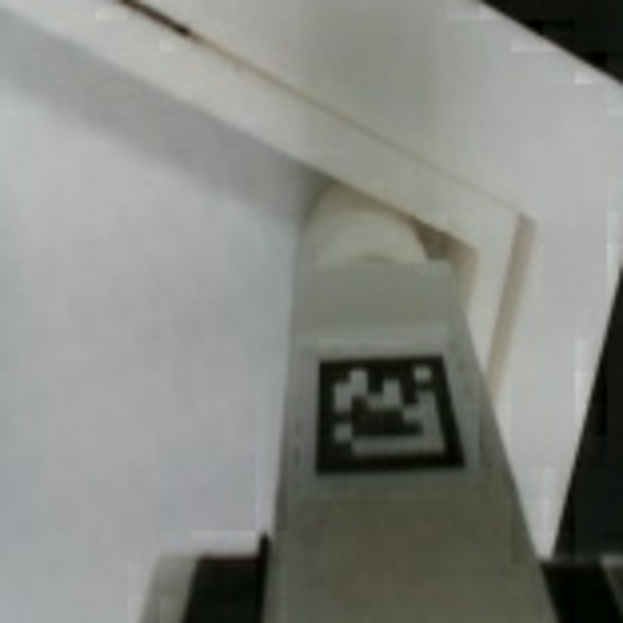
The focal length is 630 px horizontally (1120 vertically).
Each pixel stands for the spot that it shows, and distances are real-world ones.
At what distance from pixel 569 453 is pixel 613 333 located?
3.7cm

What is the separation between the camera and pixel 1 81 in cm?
15.7

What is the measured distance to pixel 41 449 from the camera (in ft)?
0.573

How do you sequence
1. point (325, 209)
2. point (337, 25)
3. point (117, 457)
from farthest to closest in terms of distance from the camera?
1. point (117, 457)
2. point (325, 209)
3. point (337, 25)

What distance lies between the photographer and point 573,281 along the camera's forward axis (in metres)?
0.136

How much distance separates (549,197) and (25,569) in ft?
0.485

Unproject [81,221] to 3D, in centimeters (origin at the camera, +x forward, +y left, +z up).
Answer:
(16.3, 5.7, 1.3)

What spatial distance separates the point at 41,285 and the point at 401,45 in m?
0.099

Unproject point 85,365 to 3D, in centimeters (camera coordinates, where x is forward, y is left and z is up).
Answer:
(17.0, 5.9, -0.8)

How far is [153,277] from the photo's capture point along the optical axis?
0.544 ft

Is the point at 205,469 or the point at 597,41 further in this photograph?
the point at 205,469

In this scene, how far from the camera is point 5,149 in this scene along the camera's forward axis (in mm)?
160

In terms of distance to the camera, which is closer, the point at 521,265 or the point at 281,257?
the point at 521,265

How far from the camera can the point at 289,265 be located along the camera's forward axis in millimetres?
165

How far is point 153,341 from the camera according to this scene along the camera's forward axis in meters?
0.169

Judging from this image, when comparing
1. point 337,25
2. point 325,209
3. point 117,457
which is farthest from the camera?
point 117,457

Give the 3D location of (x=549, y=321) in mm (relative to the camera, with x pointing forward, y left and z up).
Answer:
(138, -53, -1)

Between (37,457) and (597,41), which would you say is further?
(37,457)

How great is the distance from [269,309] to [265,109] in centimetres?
4.3

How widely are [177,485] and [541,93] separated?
11.0 cm

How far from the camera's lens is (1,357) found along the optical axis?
0.170m

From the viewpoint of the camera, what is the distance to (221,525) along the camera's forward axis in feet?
0.587
